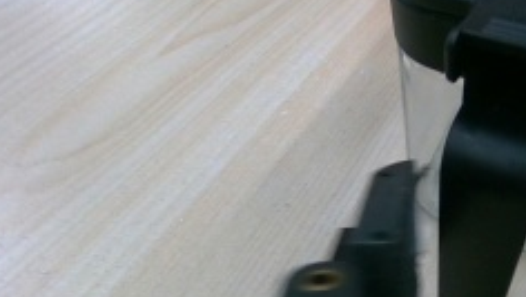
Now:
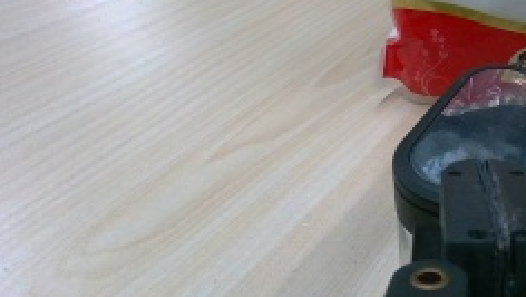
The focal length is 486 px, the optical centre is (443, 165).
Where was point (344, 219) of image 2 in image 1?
[330, 103]
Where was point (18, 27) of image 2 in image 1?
out of view
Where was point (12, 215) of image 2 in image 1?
out of view
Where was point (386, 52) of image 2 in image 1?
out of view
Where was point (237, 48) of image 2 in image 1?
out of view
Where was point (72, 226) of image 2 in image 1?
[1, 137]
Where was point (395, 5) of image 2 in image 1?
out of view
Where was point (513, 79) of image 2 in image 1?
out of view
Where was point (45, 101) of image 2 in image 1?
out of view
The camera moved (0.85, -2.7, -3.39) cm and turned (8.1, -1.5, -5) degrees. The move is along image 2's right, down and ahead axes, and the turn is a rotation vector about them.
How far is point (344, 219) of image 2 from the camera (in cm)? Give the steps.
In image 1: (330, 103)
Lens distortion: small
Corrected for the turn = (330, 103) rotated by (-8.1, 1.5, 5) degrees = (347, 163)
Disparity in y = 163 - 219 = -56 px
Pixels from centre = 163 - 165 = -2 px
Depth = (focal length × move down - pixels from centre × move ahead) / disparity = (486 × (-2.7) - (-2) × (-3.39)) / (-56) = (-1312.2 - 6.78) / (-56) = -1318.98 / (-56) = 23.6 cm
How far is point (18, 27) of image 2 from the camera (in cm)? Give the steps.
In image 1: out of view, so can't triangulate
Depth by eye ≈ 34.8 cm
